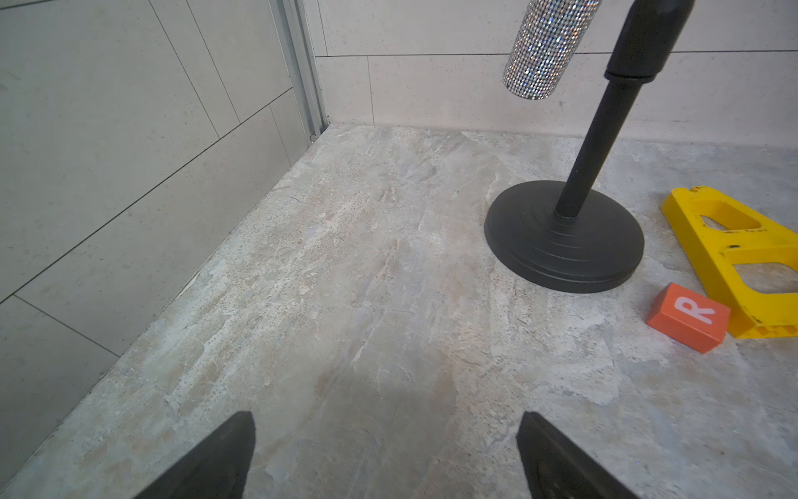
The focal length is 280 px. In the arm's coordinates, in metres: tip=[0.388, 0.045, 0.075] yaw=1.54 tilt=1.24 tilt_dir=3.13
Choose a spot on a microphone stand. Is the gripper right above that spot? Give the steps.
Microphone stand: at (564, 235)
Going straight down, the gripper lands at: (396, 464)
Offset right in the picture: about 0.141 m
Offset up in the picture: about 0.139 m
Picture right, in the arm's axes = (cos(yaw), sin(yaw)) = (cos(1.54), sin(1.54)) = (0.031, 1.000)
Picture up, in the arm's axes = (-sin(yaw), cos(yaw)) = (-1.000, 0.031)
Move = offset right * picture right + offset up * picture up = 0.141 * (0.031, 1.000) + 0.139 * (-1.000, 0.031) = (-0.135, 0.145) m
Target = tip + move = (0.388, 0.045) + (-0.135, 0.145) = (0.253, 0.190) m
Length of the move = sqrt((-0.135)^2 + 0.145^2) = 0.198 m
Lined up (within 0.02 m)? 0.198 >= 0.02, so no
